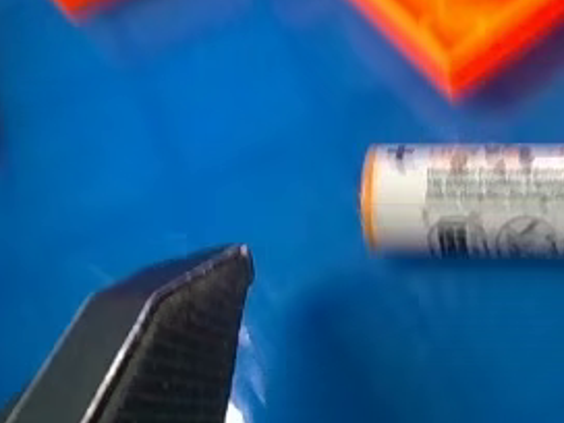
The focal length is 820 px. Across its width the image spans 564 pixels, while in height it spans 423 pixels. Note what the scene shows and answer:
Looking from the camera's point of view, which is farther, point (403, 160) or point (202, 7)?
point (202, 7)

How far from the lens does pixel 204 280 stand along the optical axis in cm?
9.0

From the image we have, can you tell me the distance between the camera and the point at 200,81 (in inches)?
5.37

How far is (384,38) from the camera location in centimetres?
13.0

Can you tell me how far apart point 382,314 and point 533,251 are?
0.073ft

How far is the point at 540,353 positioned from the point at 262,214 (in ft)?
0.148

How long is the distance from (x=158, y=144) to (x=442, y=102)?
1.78 inches

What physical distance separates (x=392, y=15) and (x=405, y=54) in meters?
0.011

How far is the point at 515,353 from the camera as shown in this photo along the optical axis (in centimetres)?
10.5

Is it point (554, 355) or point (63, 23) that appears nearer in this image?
point (554, 355)

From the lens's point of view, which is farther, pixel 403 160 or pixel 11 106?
pixel 11 106

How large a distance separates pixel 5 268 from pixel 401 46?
0.069 m

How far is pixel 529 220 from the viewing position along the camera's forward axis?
10.3cm

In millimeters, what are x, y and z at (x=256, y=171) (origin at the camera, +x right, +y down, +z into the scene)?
(-4, -6, 126)

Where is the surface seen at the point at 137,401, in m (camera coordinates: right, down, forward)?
(-0.012, 0.016, 0.071)

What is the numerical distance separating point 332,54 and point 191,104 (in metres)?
0.024

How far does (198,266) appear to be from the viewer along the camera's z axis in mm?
90

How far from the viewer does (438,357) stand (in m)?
0.108

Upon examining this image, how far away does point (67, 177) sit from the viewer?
0.445 ft

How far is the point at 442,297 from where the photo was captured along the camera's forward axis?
0.363 feet

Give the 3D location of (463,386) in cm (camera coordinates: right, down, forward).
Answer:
(2.4, 2.3, 10.5)
